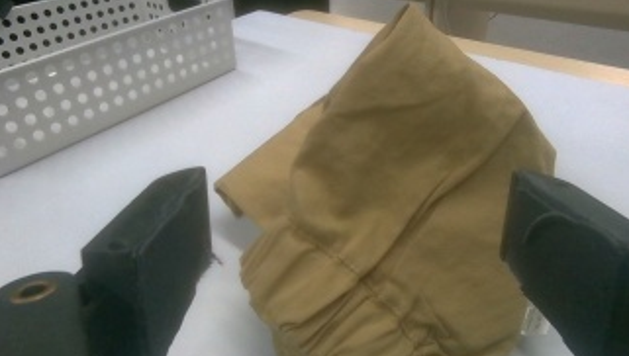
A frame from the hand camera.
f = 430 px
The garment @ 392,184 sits 19 centimetres from the camera.
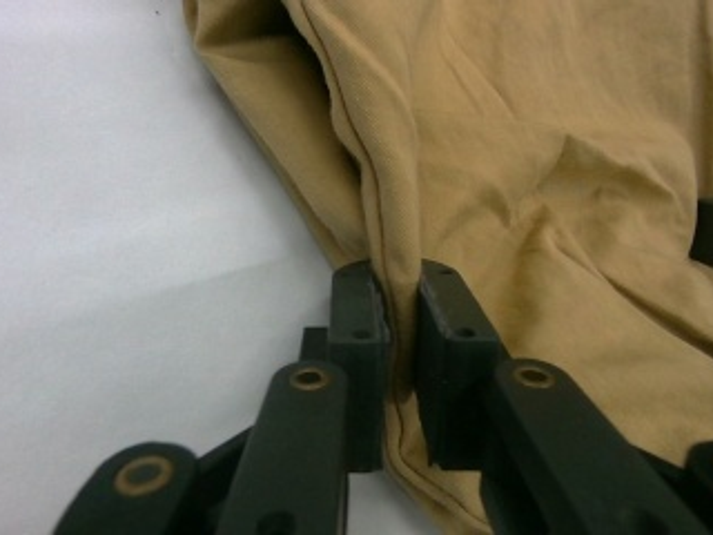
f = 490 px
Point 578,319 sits 13 centimetres from the camera.
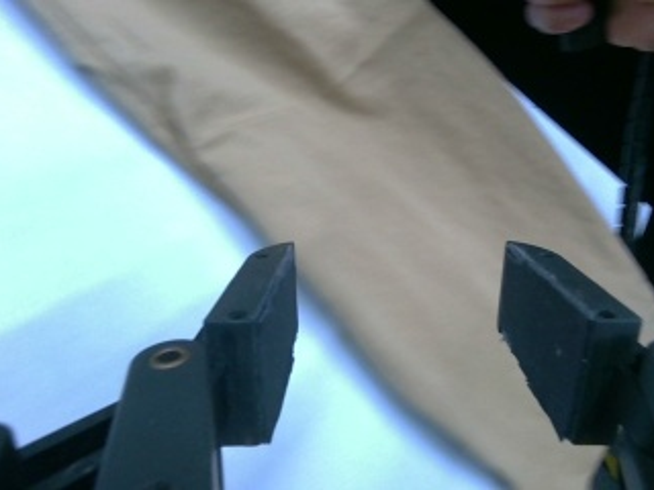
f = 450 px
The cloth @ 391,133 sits 26 centimetres from the camera.
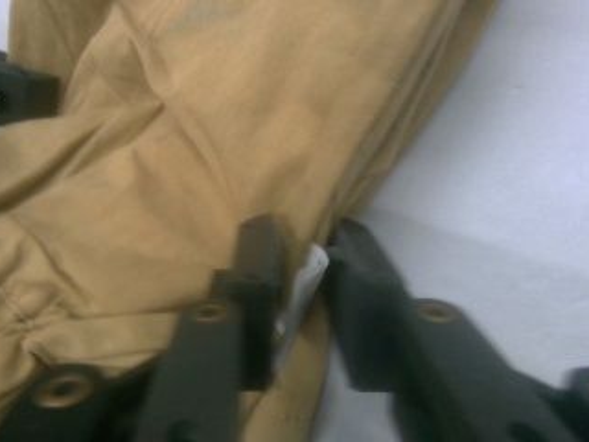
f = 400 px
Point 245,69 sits 10 centimetres from the camera.
